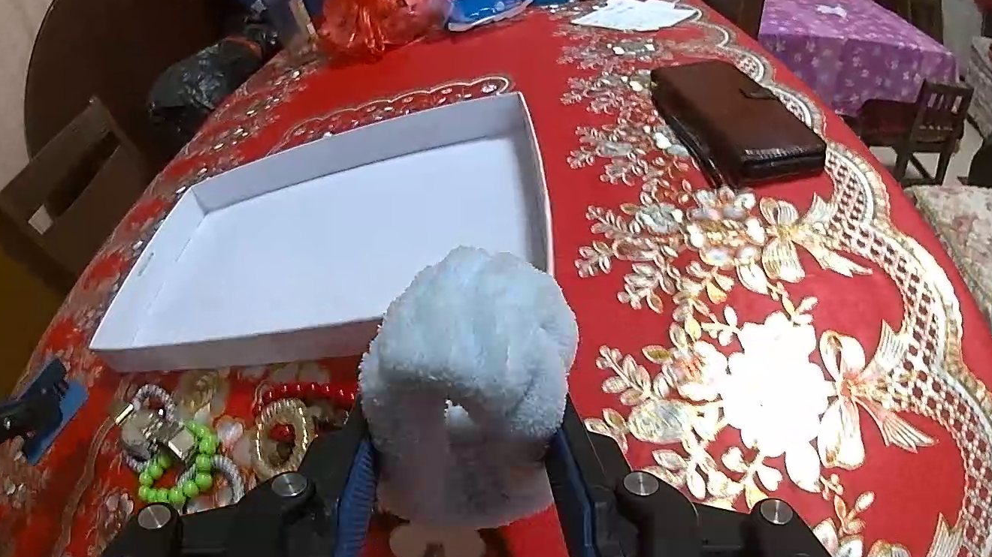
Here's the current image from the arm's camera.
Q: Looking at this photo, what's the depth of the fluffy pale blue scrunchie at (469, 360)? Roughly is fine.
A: ~3 inches.
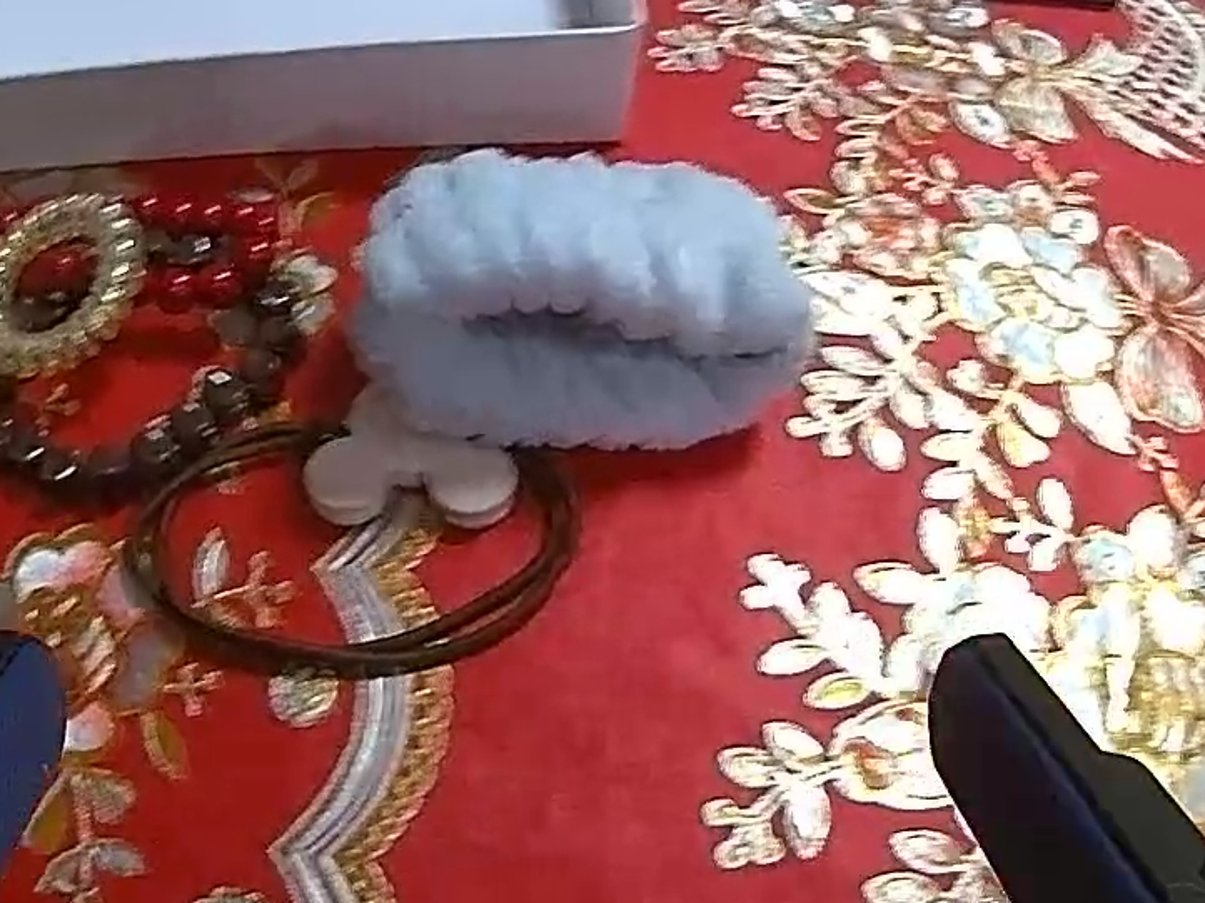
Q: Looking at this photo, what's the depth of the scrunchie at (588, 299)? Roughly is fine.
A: ~7 inches.
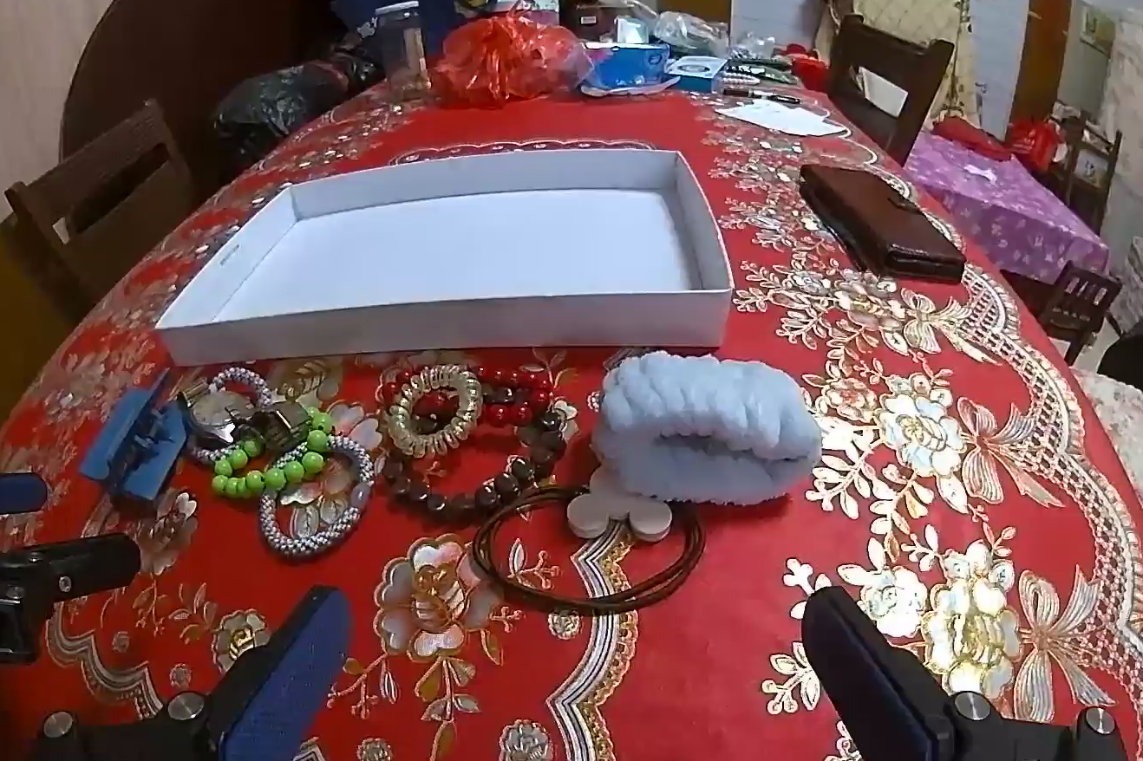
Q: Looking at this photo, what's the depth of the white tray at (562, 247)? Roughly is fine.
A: ~13 inches.
